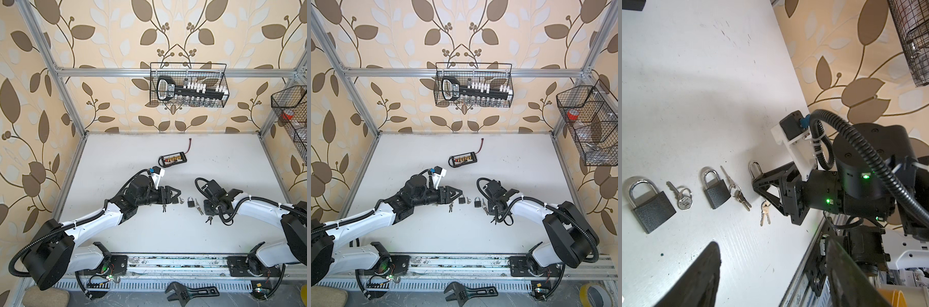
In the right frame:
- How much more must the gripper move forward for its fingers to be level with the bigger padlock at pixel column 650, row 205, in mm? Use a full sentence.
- The forward distance from the fingertips along the gripper's pointing direction to the bigger padlock at pixel column 650, row 205 is 77 mm.
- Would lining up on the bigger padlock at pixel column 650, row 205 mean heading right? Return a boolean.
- false
